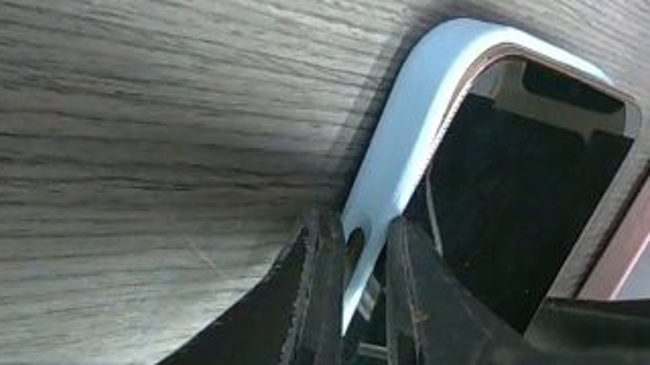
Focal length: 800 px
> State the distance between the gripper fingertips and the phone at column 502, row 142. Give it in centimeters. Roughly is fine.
3 centimeters.
